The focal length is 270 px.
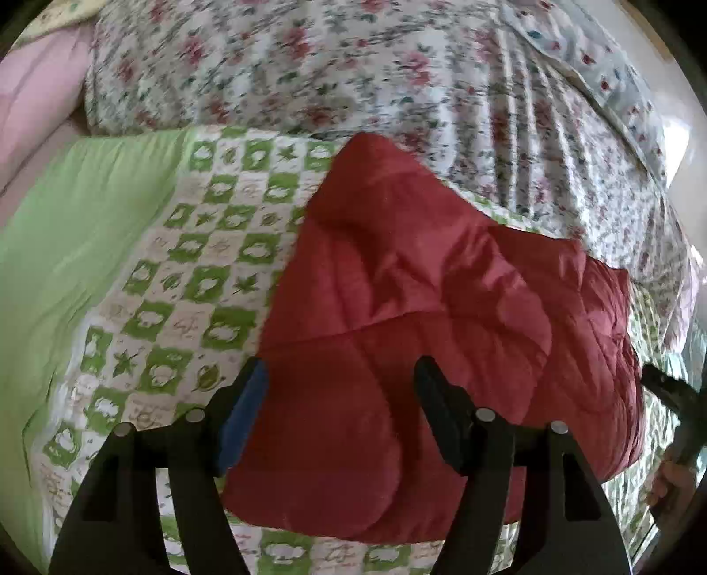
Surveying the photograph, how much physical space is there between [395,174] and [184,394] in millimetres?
233

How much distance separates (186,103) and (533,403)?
0.495m

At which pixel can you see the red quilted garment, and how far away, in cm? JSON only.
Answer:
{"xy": [423, 319], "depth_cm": 16.1}

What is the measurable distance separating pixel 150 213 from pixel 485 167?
462mm

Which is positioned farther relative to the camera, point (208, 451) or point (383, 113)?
point (383, 113)

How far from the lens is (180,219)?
284mm

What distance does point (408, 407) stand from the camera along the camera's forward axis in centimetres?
12.1

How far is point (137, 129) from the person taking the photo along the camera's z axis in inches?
11.63

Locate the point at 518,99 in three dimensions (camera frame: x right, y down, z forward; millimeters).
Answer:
(238, -255, 239)

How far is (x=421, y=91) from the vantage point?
0.252 m

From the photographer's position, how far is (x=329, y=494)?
10.1 centimetres

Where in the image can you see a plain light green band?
[71,247]

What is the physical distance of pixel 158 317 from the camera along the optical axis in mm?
209

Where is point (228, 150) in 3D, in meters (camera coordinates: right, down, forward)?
(-0.148, -0.185, 0.306)

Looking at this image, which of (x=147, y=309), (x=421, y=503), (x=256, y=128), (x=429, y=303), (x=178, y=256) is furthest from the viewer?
(x=256, y=128)

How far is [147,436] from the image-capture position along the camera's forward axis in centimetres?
6.4

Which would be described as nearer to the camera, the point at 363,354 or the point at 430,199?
the point at 363,354

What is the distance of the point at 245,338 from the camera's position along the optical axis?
0.221 m

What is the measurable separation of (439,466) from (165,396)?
19.4cm
